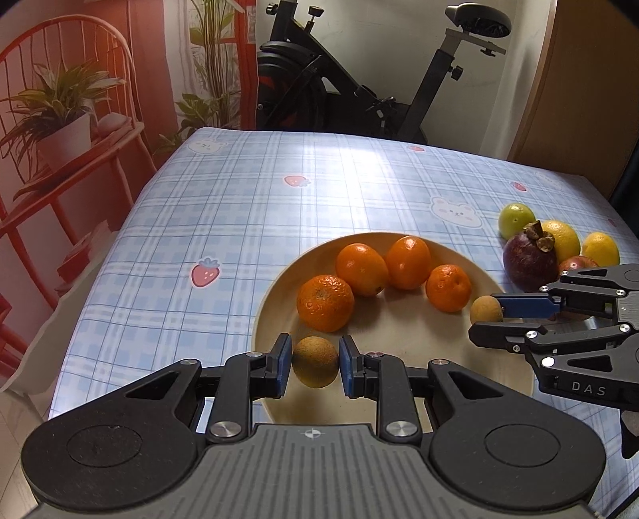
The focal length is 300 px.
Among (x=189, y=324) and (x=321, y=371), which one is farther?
(x=189, y=324)

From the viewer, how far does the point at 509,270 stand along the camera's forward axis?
0.23 m

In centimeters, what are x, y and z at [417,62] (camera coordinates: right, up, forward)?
(42.9, 86.5, 96.6)

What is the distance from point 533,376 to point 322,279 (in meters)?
0.17

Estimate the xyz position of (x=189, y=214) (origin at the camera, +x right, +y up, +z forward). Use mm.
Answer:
(-130, 59, 289)

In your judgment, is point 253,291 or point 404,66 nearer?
point 253,291

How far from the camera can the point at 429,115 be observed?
111.6cm

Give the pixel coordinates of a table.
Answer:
(247, 224)

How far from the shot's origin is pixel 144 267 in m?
0.24

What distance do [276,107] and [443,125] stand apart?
72.4 centimetres

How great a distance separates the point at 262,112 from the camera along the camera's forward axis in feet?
3.54

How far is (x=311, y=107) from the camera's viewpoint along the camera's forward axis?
3.329ft

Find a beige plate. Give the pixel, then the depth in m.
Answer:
(275, 295), 0.198 m

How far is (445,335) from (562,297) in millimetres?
96

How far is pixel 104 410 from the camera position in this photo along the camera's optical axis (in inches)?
2.25

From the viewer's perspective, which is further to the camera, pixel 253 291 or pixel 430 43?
pixel 430 43

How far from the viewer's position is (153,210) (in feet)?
0.96

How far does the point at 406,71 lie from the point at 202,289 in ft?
4.12

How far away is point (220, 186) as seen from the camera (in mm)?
324
